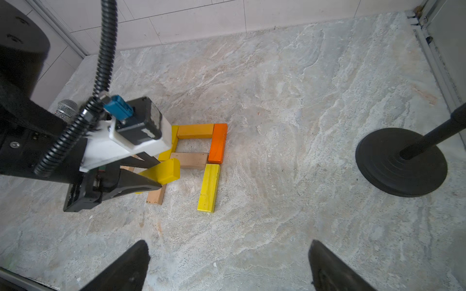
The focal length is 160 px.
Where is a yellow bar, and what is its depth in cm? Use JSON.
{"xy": [195, 130], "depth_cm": 38.7}
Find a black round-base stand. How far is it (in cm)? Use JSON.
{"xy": [400, 159], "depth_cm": 26.7}
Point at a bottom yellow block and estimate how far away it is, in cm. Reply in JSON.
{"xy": [206, 205], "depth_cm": 30.5}
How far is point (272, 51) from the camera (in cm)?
45.7
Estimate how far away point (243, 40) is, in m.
0.503
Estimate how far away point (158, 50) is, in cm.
58.5
